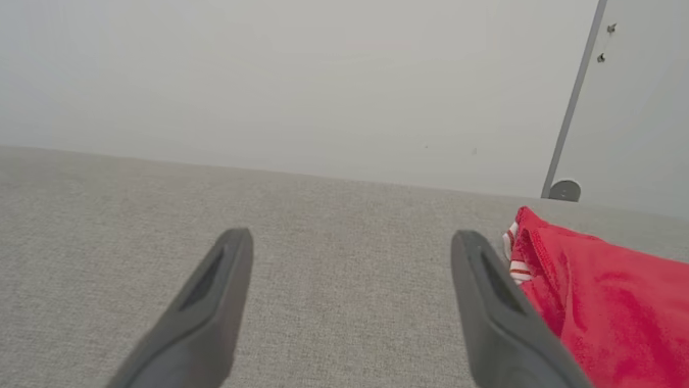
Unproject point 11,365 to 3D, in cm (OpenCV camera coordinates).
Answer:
(-17.9, 9.2, 27.4)

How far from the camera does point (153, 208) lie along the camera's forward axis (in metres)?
0.40

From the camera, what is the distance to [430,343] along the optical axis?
30.4 cm

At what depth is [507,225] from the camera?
42.6 cm

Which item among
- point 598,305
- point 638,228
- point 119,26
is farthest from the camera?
point 119,26

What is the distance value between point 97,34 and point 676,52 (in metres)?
0.71

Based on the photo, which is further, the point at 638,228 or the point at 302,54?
the point at 302,54

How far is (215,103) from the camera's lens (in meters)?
0.65

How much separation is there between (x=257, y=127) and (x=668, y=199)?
1.880ft

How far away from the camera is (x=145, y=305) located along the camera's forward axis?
31.2 cm

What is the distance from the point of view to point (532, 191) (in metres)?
0.69

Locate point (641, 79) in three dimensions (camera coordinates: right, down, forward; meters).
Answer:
(0.368, -0.142, 0.610)

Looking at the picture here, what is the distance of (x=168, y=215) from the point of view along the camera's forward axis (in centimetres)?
39.6

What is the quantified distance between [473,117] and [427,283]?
35.1cm

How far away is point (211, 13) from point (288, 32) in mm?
95

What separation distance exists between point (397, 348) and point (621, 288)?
13.7 centimetres

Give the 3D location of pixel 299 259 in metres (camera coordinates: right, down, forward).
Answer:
(-0.031, 0.046, 0.358)

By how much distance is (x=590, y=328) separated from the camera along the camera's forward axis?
0.873 feet

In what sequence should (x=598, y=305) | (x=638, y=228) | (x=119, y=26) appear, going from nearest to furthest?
(x=598, y=305) → (x=638, y=228) → (x=119, y=26)

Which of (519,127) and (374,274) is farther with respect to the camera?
(519,127)

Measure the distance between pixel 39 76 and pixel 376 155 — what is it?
457 mm

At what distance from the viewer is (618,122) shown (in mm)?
640

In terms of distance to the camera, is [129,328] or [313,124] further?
[313,124]
